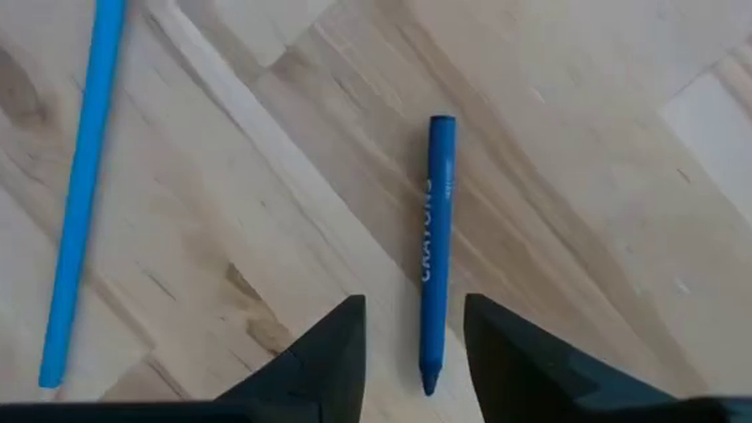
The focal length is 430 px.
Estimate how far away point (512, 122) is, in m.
0.128
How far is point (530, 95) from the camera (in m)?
0.126
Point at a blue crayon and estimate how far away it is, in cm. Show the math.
Position in the image: (443, 123)
Endpoints: (427, 394), (444, 117)
Apparent size = sqrt((444 - 427)^2 + (394 - 117)^2) = 278 px
Actual size: about 8.8 cm
Distance from the camera = focal length * actual size / apparent size = 430 * 8.8 / 278 = 13.6 cm
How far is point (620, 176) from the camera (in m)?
0.126
